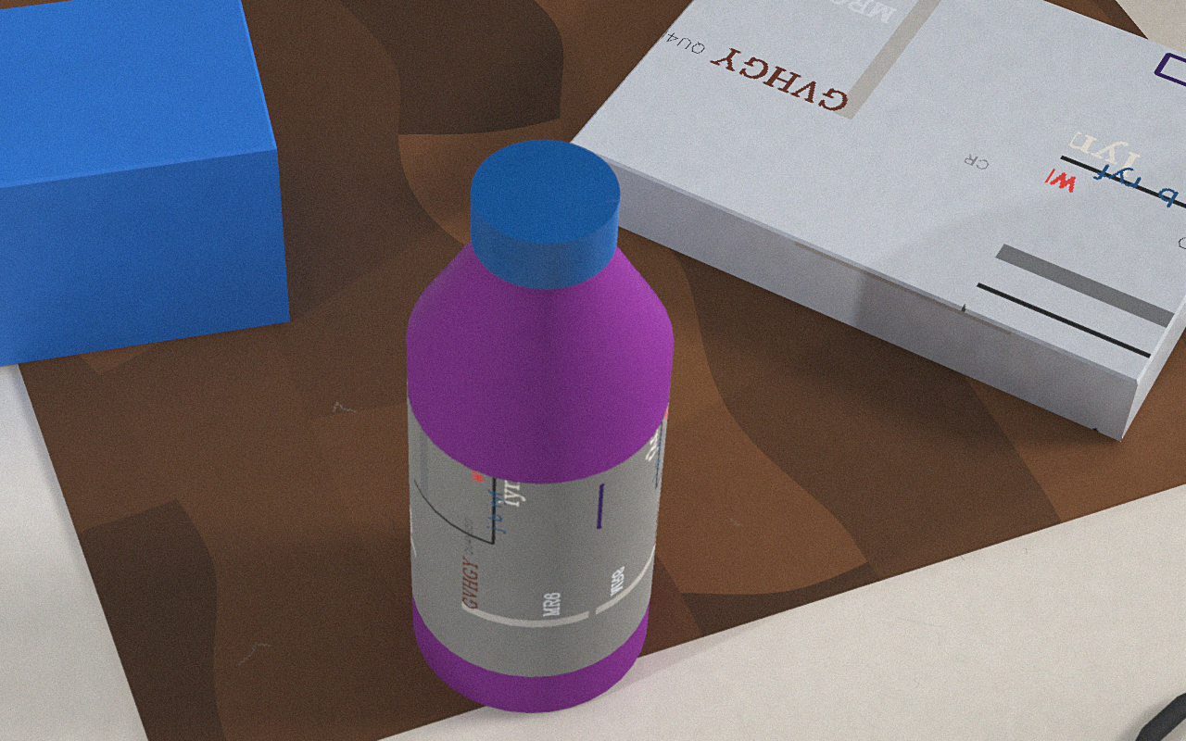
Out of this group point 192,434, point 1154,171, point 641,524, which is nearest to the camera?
point 641,524

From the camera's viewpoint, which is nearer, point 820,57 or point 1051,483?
point 1051,483

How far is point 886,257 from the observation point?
0.660m

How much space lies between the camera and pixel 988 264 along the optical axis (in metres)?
0.660

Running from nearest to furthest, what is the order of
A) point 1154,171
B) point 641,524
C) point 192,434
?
point 641,524, point 192,434, point 1154,171

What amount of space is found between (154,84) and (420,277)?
9.3 centimetres

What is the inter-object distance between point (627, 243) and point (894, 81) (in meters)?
0.090

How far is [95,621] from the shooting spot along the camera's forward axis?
0.602 meters

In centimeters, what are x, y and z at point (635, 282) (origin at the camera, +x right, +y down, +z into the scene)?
(0.9, -1.9, 52.2)

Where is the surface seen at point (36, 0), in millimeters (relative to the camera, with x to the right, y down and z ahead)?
(-168, -112, 752)

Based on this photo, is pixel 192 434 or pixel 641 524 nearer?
pixel 641 524

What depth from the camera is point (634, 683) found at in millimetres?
597

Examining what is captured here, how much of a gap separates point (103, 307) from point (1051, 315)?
246 millimetres

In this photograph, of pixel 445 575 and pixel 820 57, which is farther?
pixel 820 57

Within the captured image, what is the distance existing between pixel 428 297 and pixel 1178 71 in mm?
284

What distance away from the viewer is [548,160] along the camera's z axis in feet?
1.661

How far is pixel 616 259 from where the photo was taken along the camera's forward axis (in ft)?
1.690

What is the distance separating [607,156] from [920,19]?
0.110 metres

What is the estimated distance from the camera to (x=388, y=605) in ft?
1.993

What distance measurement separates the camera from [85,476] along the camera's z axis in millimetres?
631

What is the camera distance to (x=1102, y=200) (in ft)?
2.225

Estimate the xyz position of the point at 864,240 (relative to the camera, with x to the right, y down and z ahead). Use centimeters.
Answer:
(7.2, -3.5, 66.4)

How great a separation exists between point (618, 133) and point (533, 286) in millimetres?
195
